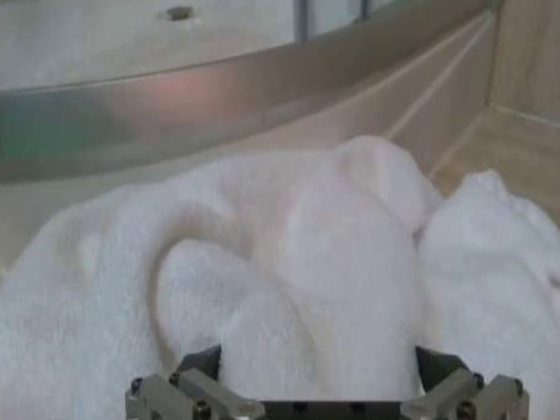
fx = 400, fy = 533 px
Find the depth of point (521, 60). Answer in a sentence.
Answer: The depth of point (521, 60) is 62.4 centimetres.
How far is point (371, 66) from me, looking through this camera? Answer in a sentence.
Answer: In camera coordinates, point (371, 66) has a depth of 45.0 centimetres.
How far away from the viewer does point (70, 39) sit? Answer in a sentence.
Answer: Point (70, 39) sits 82.3 centimetres from the camera.
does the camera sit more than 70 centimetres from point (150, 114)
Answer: No.
